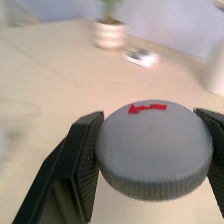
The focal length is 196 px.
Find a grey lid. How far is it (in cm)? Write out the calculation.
Position in the image: (155, 147)
Endpoints: (97, 141), (211, 159)
Size in pixels = √((211 − 97)² + (159 − 141)²) = 115 px
True size ≈ 4.5 cm
Depth = focal length × true size ÷ size in pixels = 196 × 4.5 ÷ 115 = 7.7 cm
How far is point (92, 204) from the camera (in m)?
0.072
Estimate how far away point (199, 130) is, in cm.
8.0
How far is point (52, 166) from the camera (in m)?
0.062
